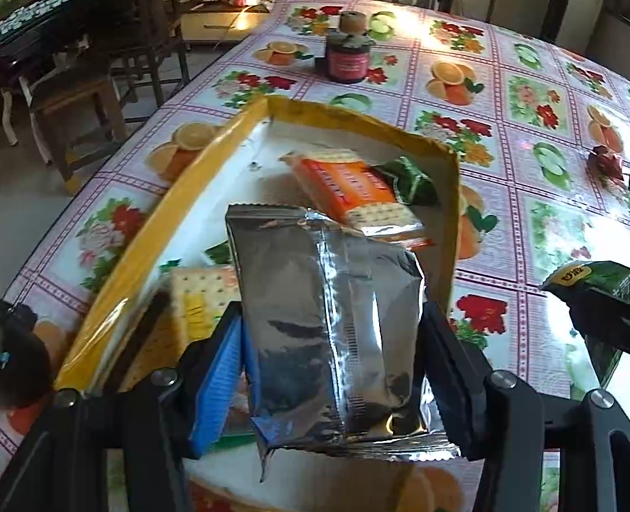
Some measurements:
Give an estimate of the distance between the point at (100,29) and the point at (123,381).
1. 3.63 metres 2. 1.82 metres 3. 7.22 metres 4. 14.36 metres
Answer: 2. 1.82 metres
Between the point at (279,334) and the point at (333,407), how far is it?
1. 0.03 metres 2. 0.04 metres
Answer: 1. 0.03 metres
The point at (265,284) or the point at (352,158): which one is nearer the camera?
1. the point at (352,158) 2. the point at (265,284)
Answer: 2. the point at (265,284)
